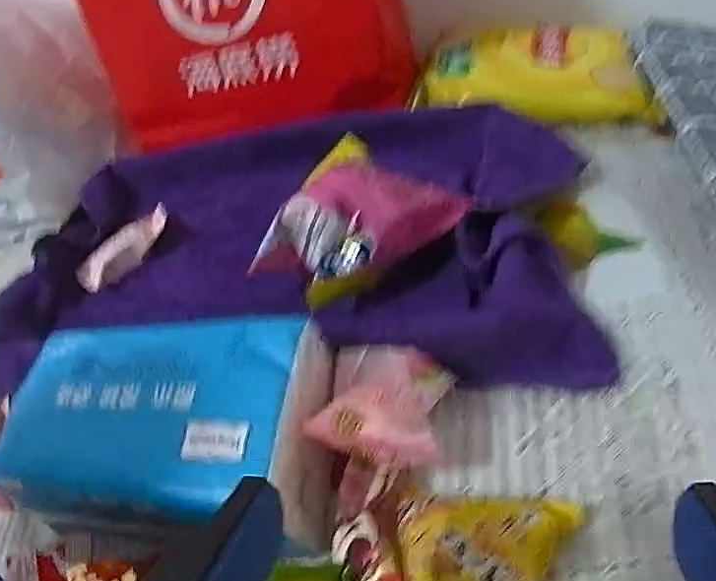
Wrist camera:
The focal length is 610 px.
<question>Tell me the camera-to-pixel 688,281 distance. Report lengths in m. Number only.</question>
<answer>0.277</answer>
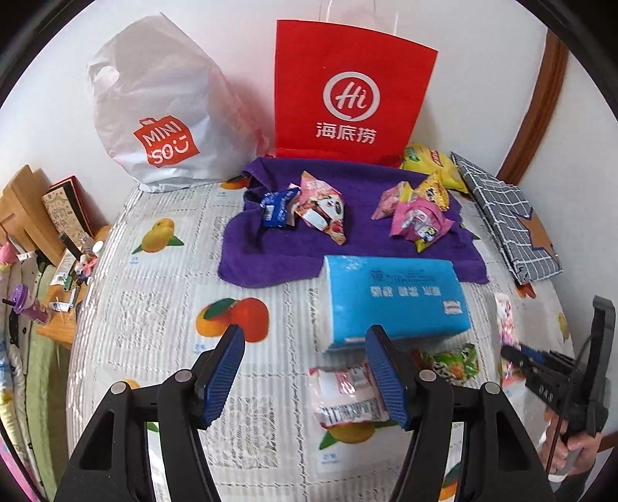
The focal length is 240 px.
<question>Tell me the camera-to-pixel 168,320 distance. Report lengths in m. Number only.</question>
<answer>0.236</answer>
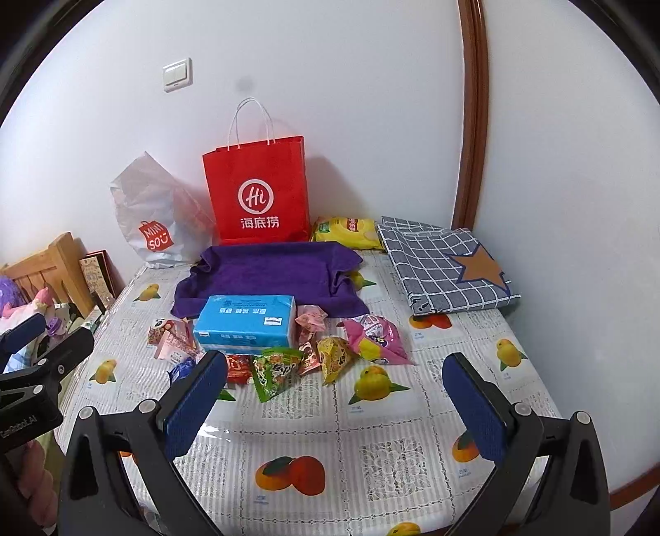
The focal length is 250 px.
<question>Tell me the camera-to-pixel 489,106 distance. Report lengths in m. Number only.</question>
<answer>0.463</answer>
